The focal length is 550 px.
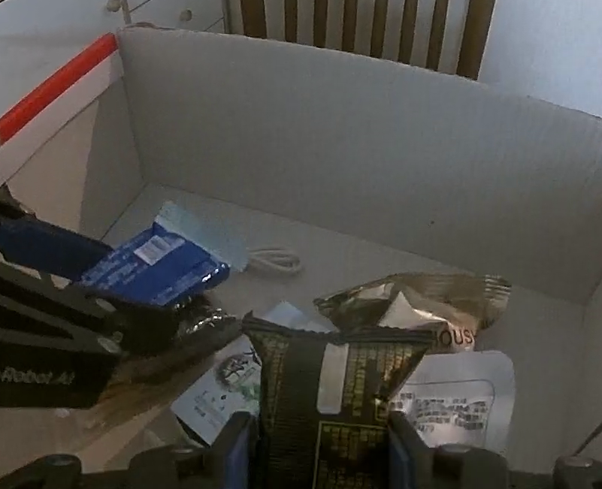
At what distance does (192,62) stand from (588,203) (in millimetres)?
204

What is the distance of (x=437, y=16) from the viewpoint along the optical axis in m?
0.905

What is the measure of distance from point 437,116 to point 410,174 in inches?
1.43

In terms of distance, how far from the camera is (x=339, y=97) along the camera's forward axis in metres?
0.255

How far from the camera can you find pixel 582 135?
21.3 cm

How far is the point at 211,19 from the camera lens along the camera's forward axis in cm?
108.5

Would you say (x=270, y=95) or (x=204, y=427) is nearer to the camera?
(x=204, y=427)

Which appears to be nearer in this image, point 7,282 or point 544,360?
point 7,282

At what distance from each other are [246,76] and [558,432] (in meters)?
0.225

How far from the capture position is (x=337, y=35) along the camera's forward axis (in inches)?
39.36

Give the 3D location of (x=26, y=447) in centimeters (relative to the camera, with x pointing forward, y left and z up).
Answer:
(22.7, 12.9, -9.2)

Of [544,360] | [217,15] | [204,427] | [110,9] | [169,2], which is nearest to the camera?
[204,427]

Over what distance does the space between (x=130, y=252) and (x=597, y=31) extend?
3.037 ft

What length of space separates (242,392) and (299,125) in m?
0.134

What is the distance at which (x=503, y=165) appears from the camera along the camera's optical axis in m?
0.241

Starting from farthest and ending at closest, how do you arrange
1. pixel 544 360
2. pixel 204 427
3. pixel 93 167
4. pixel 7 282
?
pixel 93 167 > pixel 544 360 > pixel 204 427 > pixel 7 282

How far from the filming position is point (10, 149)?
0.751 ft

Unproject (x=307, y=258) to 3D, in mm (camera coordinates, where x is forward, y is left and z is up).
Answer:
(303, -3, -8)

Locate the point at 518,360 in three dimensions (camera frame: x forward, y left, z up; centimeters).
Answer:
(25.4, -10.6, -5.5)

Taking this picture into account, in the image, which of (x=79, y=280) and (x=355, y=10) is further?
(x=355, y=10)

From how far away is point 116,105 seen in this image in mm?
297

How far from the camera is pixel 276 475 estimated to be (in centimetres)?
12.2

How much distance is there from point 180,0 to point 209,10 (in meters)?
0.105
